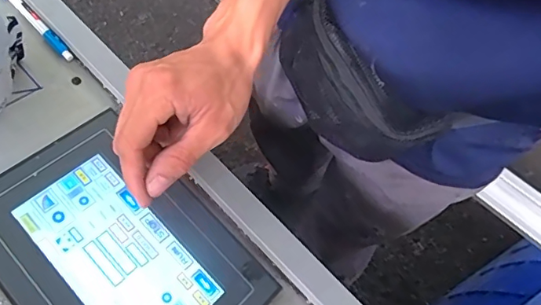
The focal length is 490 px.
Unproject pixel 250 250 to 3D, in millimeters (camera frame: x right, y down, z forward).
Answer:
(-18, 80, 411)

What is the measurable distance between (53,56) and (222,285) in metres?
0.264

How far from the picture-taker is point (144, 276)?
0.369 meters

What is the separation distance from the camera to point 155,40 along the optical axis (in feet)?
5.046

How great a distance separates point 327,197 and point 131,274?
1.800ft

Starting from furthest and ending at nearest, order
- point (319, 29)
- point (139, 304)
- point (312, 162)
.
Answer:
point (312, 162) → point (319, 29) → point (139, 304)

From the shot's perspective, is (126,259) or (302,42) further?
(302,42)

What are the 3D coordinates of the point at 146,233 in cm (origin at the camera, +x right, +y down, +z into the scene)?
(-10.0, 6.4, 38.5)

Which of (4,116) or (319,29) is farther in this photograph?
(319,29)

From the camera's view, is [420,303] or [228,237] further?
[420,303]

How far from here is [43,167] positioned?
0.376 metres

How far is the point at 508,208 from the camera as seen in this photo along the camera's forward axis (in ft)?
3.543

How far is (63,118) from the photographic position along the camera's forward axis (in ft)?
1.379

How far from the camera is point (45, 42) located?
445 mm

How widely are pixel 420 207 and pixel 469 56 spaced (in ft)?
1.010

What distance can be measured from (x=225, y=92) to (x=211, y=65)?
22 mm

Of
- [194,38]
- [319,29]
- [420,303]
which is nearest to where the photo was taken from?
[319,29]

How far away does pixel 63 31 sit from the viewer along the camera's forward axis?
0.443 meters

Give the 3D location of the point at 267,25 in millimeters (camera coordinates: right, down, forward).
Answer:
(-4, -99, 378)

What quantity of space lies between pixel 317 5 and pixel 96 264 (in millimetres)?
326

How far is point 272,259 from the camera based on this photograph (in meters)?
0.417

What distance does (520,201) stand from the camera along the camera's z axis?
3.544 ft
